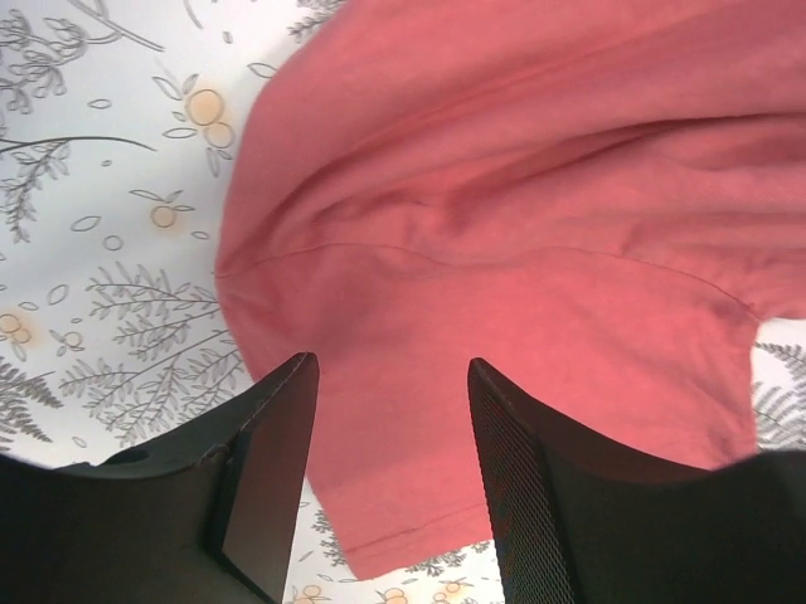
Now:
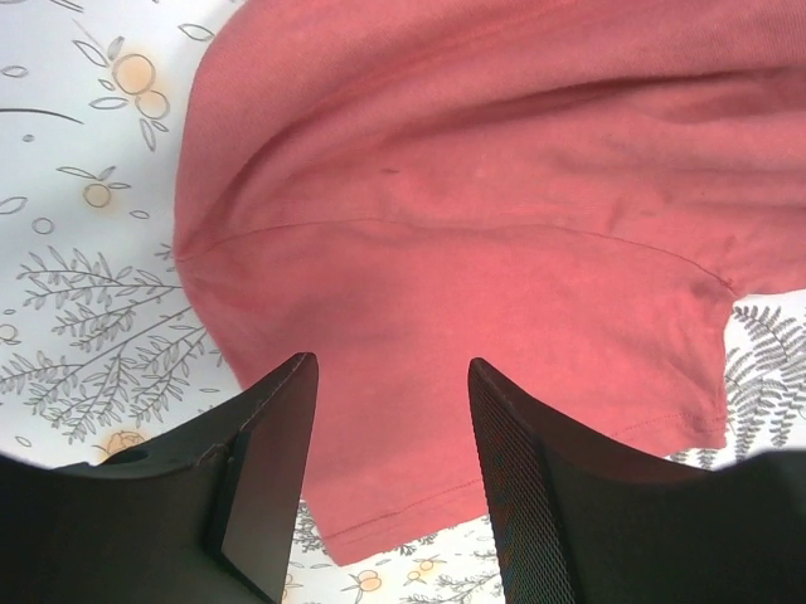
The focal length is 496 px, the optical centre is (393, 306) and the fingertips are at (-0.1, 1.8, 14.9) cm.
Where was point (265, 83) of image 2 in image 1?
[315, 119]
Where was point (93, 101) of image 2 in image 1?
[166, 131]
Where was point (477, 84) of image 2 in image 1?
[515, 124]
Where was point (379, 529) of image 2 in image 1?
[399, 545]
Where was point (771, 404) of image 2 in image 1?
out of view
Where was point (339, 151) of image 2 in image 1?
[377, 183]
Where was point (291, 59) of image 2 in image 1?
[341, 98]
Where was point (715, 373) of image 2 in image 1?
[742, 393]
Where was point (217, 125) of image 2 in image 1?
[268, 155]
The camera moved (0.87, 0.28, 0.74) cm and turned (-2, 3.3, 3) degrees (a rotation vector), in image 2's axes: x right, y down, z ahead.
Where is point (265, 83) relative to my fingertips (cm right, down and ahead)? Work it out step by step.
Match in image 1: (315, 119)
Lens distortion: small
Without the rotation = (315, 119) rotated by (2, -3.3, -3) degrees = (274, 102)
Shift in y = 102 - 83 = 19 px
Pixels from centre = 102 - 306 = -204 px
Depth = (focal length · move down - pixels from centre · move ahead) / shift = (496 · 0.28 - (-204) · 0.74) / 19 = (138.88 - (-150.96)) / 19 = 289.84 / 19 = 15.3 cm
Right of the camera = (x - centre x) · depth / focal length = (265 - 393) · 15.3 / 496 = -3.9 cm
Down from the camera = (y - centre y) · depth / focal length = (83 - 306) · 15.3 / 496 = -6.9 cm
Offset = (right, down, depth) - fingertips = (-3.9, -6.9, 15.3) - (-0.1, 1.8, 14.9) = (-3.8, -8.7, 0.4) cm
Would the fingertips close on that exact spot? no
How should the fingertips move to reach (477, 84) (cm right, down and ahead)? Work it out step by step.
Match in image 1: (515, 124)
Lens distortion: small
Without the rotation = (515, 124) rotated by (2, -3.3, -3) degrees = (476, 101)
Shift in y = 101 - 84 = 17 px
Pixels from centre = 101 - 306 = -205 px
Depth = (focal length · move down - pixels from centre · move ahead) / shift = (496 · 0.28 - (-205) · 0.74) / 17 = (138.88 - (-151.7)) / 17 = 290.58 / 17 = 17.1 cm
Right of the camera = (x - centre x) · depth / focal length = (477 - 393) · 17.1 / 496 = 2.9 cm
Down from the camera = (y - centre y) · depth / focal length = (84 - 306) · 17.1 / 496 = -7.7 cm
Offset = (right, down, depth) - fingertips = (2.9, -7.7, 17.1) - (-0.1, 1.8, 14.9) = (3.0, -9.5, 2.2) cm
Would the fingertips close on that exact spot? no
